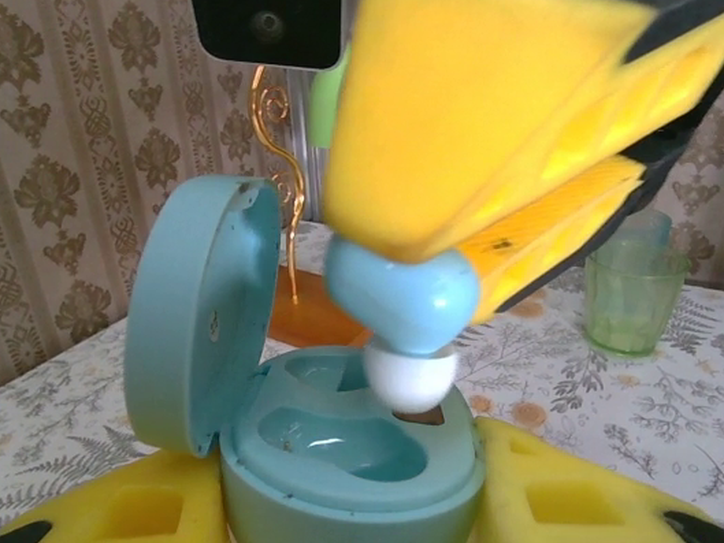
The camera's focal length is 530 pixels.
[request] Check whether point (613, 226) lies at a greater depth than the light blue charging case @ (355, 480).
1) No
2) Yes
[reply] 2
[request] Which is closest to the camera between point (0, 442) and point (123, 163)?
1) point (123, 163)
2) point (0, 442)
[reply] 2
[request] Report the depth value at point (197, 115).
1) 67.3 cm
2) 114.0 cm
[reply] 1
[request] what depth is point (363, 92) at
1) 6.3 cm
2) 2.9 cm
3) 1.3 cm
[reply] 1
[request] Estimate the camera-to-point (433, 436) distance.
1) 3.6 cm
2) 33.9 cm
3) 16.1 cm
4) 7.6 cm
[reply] 4
